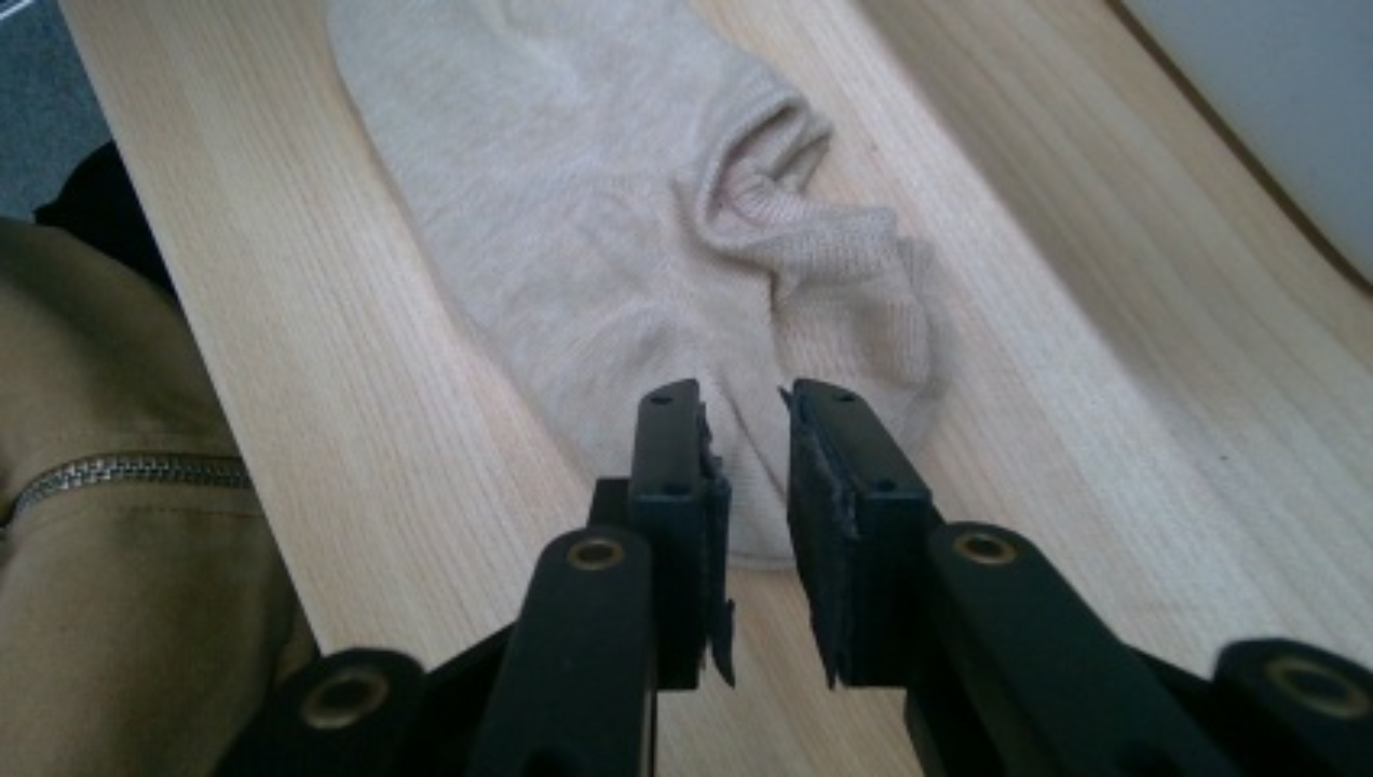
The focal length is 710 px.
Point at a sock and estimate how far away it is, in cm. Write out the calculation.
Pixel: (616, 276)
Edges: (481, 344), (793, 91)
Size in pixels = sqrt((793 - 481)**2 + (344 - 91)**2) = 402 px
Physical size ~ 8.8 cm
Distance from the camera = focal length * physical size / size in pixels = 710 * 8.8 / 402 = 15.5 cm
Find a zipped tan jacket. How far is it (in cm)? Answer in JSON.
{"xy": [114, 564], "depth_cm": 17.1}
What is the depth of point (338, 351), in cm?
16.3
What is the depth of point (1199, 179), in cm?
14.6
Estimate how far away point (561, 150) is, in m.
0.165
